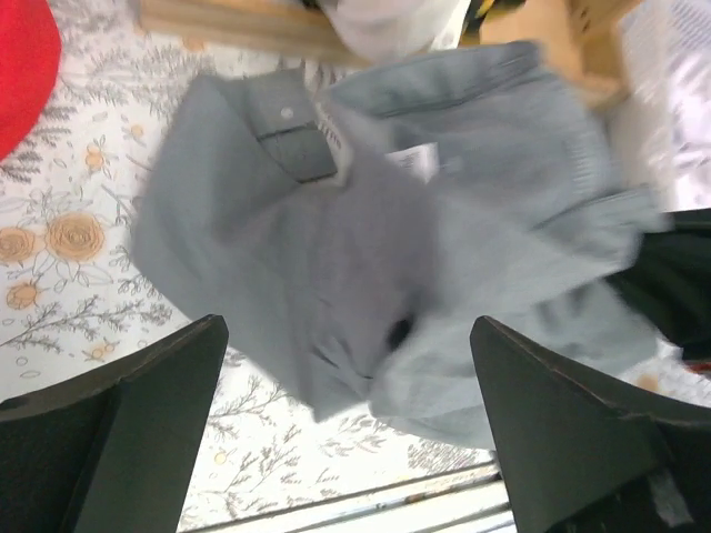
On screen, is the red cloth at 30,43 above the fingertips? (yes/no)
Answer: Yes.
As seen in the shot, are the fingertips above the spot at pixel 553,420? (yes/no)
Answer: Yes.
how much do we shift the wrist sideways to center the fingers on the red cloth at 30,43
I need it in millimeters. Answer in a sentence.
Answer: Compared with the fingertips, the red cloth at 30,43 sits off to the side by 246 mm to the left.
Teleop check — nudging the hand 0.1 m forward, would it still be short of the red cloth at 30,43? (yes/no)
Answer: Yes.
